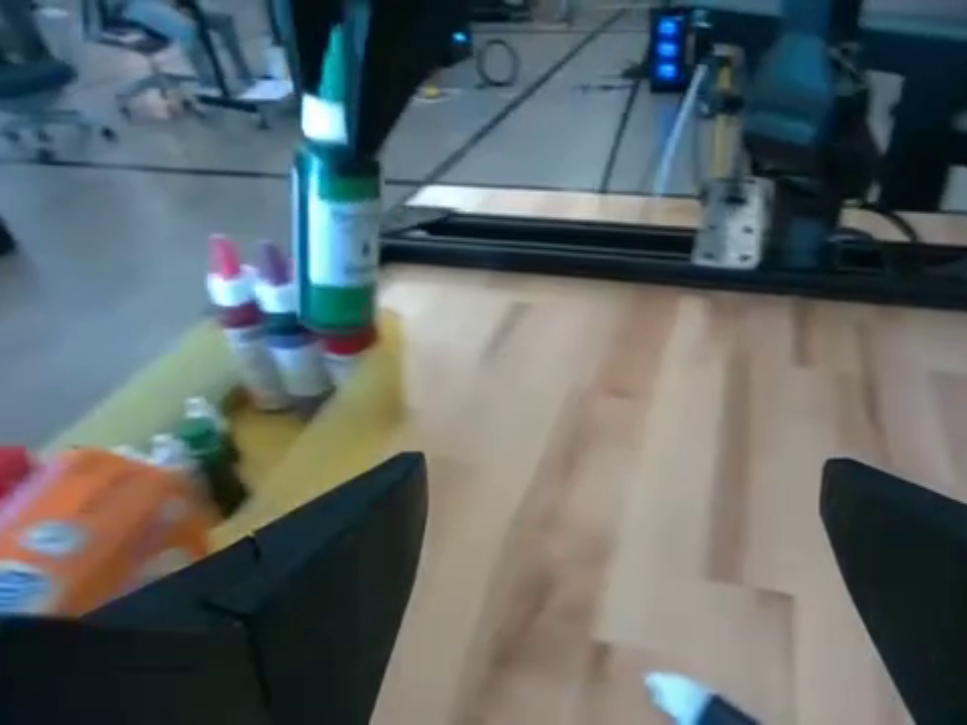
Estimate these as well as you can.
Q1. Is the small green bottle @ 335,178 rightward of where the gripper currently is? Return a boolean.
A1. false

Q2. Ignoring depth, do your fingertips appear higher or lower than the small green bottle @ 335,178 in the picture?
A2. lower

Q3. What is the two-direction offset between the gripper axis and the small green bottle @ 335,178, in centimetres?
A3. left: 10.3 centimetres / up: 3.8 centimetres

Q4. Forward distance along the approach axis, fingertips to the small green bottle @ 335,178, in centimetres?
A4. 17.1 centimetres

